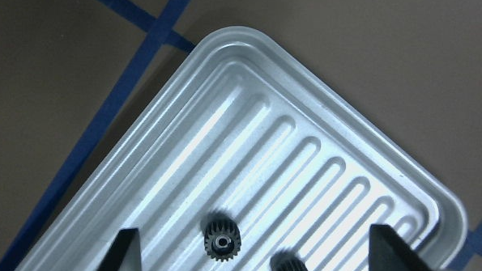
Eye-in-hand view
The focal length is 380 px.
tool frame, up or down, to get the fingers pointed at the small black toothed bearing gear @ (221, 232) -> down
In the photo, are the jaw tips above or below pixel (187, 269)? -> above
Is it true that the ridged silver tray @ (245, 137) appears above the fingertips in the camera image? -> yes
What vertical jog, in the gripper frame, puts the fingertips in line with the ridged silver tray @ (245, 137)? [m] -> 0.028 metres up
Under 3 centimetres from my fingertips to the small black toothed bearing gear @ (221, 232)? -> no
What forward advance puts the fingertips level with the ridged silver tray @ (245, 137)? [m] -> 0.064 metres
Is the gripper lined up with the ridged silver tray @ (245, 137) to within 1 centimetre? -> no
